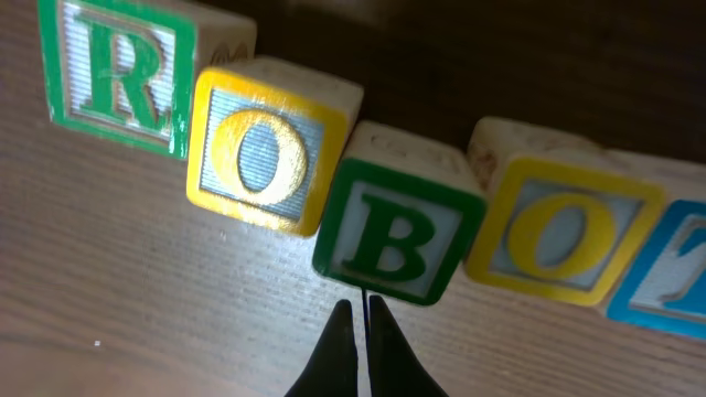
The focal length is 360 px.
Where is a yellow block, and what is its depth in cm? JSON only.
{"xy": [515, 224], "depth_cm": 7.1}
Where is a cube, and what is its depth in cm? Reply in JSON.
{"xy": [405, 207], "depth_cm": 6.9}
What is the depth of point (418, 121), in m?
0.095
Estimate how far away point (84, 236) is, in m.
0.126
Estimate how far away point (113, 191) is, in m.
0.117
